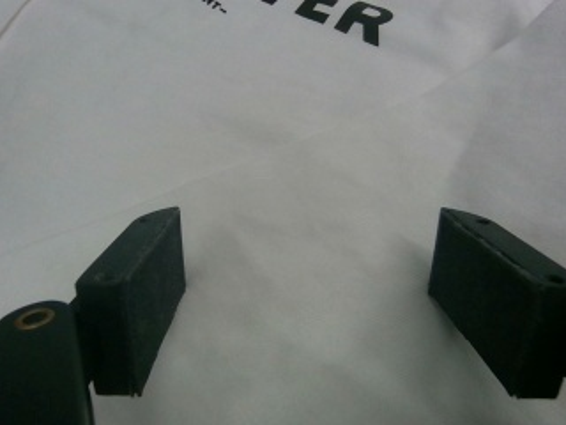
(1) Hey, which is nearer the camera, the spot at pixel (7, 241) or the spot at pixel (119, 291)?
Solution: spot at pixel (119, 291)
(2) distance camera the spot at pixel (299, 374)
(in mm)
Solution: 93
(3) How far back from the spot at pixel (278, 363) is the spot at pixel (492, 218) along the optical axis (mm)?
Solution: 20
(4) Taking the spot at pixel (451, 222) as the closer one, how much farther is the spot at pixel (115, 209) (mm)?
Solution: 35
